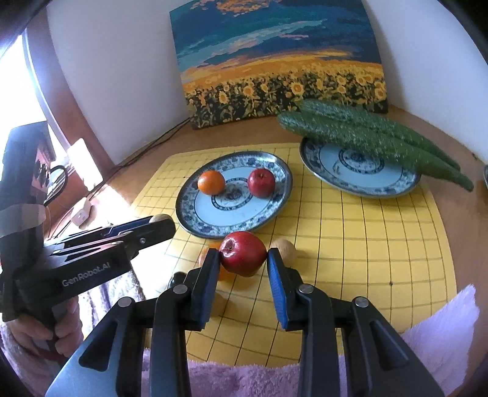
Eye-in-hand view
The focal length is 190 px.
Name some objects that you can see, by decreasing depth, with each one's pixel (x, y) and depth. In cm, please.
1. orange fruit: [212, 182], 22.3 cm
2. blue and white plate: [202, 215], 22.2 cm
3. green cucumber: [319, 129], 21.6 cm
4. green cucumber: [358, 116], 20.6 cm
5. blue and white plate: [350, 171], 20.6 cm
6. orange fruit: [224, 274], 16.6 cm
7. brown potato: [288, 251], 14.6 cm
8. yellow grid mat: [394, 253], 13.0 cm

